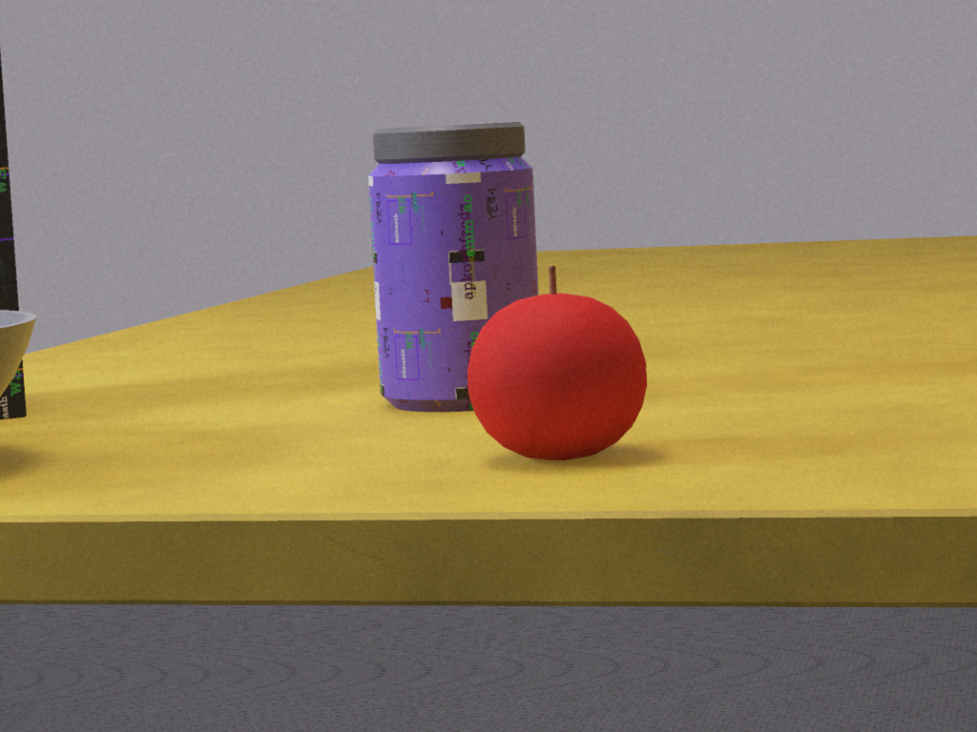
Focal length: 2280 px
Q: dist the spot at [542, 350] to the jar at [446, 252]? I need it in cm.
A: 17.7 centimetres
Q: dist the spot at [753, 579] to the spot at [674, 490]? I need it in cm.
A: 5.4 centimetres
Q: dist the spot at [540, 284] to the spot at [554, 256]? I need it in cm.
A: 33.4 centimetres
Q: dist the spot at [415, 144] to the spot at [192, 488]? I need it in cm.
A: 22.3 centimetres
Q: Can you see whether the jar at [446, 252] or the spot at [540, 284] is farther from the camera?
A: the spot at [540, 284]
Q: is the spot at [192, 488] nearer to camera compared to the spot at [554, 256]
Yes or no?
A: yes
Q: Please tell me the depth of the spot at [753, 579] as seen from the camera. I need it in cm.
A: 69.3 centimetres
